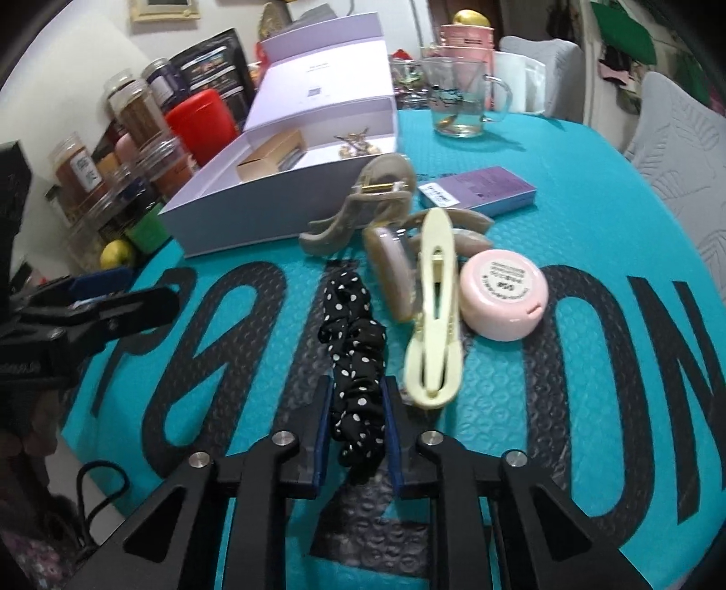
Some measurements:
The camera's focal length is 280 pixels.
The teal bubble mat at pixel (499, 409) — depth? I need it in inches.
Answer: 4.3 inches
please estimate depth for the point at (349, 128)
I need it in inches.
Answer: 12.8 inches
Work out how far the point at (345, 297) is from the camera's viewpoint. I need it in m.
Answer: 0.141 meters
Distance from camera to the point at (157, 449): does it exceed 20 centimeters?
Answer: No
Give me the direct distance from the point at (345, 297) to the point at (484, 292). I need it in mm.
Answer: 69 millimeters
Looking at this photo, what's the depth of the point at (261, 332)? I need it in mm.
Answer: 166 millimeters
